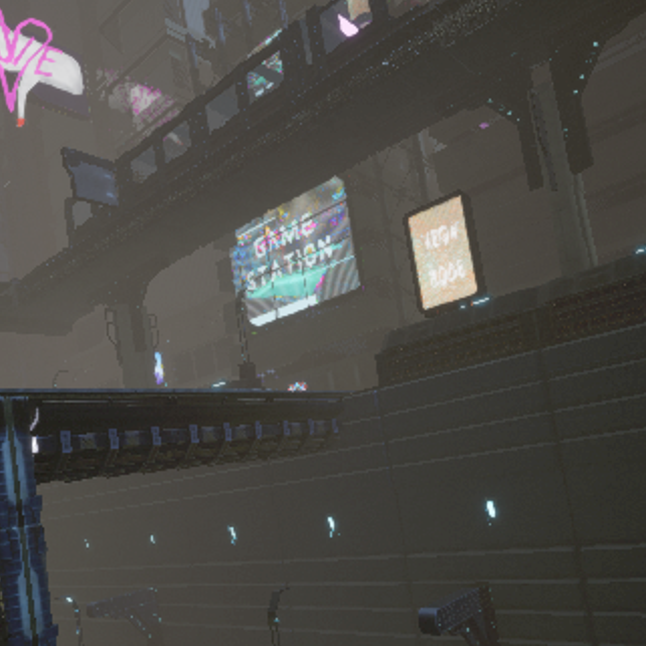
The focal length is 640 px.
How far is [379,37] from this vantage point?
25.6m

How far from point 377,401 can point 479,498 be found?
505 centimetres

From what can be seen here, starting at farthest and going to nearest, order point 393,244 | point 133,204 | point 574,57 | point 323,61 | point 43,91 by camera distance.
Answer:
point 43,91 > point 393,244 > point 133,204 > point 323,61 > point 574,57

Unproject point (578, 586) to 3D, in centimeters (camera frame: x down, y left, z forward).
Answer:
(783, -753, 1820)

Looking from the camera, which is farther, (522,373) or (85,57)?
(85,57)

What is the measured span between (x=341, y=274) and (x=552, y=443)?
67.8 feet

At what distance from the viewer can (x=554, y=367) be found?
1944 centimetres

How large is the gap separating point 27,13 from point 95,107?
18510 mm

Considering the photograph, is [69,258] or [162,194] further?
[69,258]

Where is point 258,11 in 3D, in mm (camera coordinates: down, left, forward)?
(-19200, 4191, 44504)

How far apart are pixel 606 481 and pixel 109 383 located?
51002mm

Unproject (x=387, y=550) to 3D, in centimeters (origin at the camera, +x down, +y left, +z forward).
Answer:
(838, -234, 2256)

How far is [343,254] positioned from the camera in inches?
1501

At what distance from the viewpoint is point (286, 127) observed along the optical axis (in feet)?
93.0

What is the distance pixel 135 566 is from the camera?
31.8 metres

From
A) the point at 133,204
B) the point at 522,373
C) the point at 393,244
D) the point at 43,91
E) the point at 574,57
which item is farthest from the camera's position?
the point at 43,91

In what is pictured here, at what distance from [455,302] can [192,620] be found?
748 inches

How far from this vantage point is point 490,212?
33.0 meters

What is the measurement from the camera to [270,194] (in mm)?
33110

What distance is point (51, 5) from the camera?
70.5 m

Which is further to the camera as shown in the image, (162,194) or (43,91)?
(43,91)

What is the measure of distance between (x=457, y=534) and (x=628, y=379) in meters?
7.32

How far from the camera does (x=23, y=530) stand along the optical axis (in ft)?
45.5
